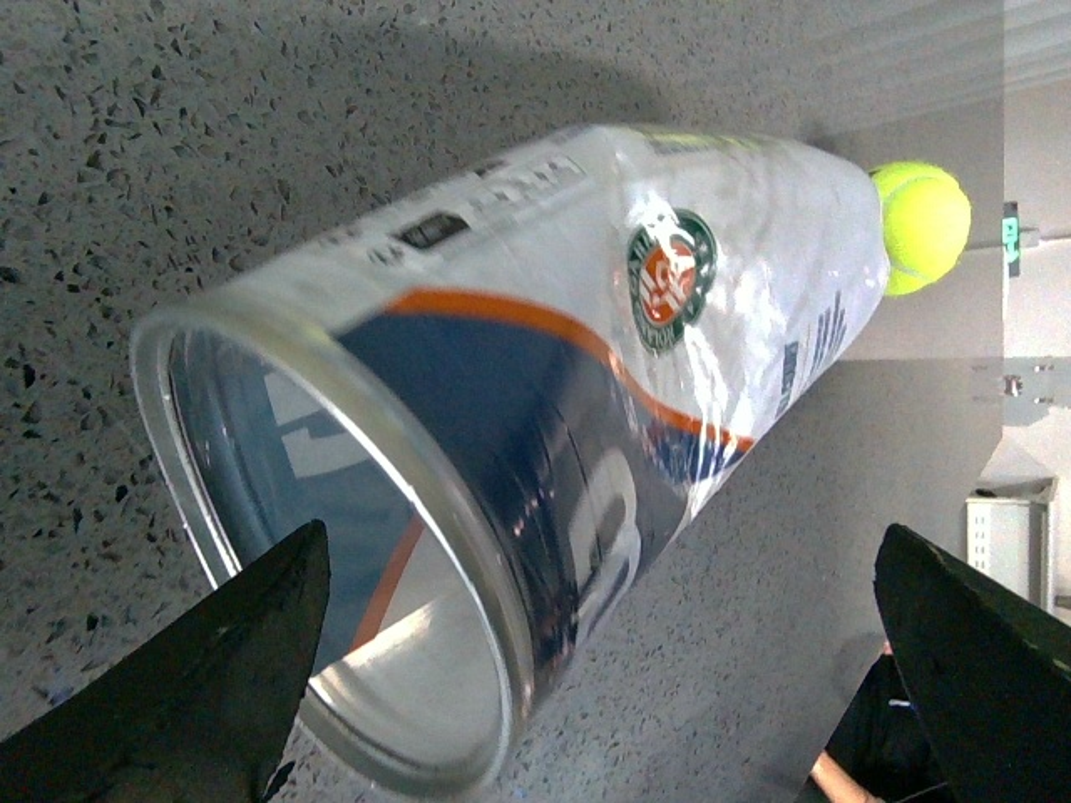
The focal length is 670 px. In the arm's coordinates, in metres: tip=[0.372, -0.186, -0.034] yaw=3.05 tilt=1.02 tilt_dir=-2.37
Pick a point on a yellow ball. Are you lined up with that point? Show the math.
Yellow ball: pixel (924, 201)
Where the gripper would land if it went straight down: (593, 551)
Gap right in the image ≈ 0.270 m
Gap up in the image ≈ 0.166 m
Image right, in the arm's axes = (cos(yaw), sin(yaw)) = (cos(3.05), sin(3.05)) = (-0.996, 0.091)
Image up, in the arm's axes = (-sin(yaw), cos(yaw)) = (-0.091, -0.996)
Move = gap right * image right + gap up * image up = 0.270 * (-0.996, 0.091) + 0.166 * (-0.091, -0.996) = (-0.284, -0.141) m
Goal = tip + move = (0.372, -0.186) + (-0.284, -0.141) = (0.088, -0.327) m
Distance to move = sqrt((-0.284)^2 + (-0.141)^2) = 0.317 m
Lined up (within 0.02 m)? 0.317 >= 0.02, so no
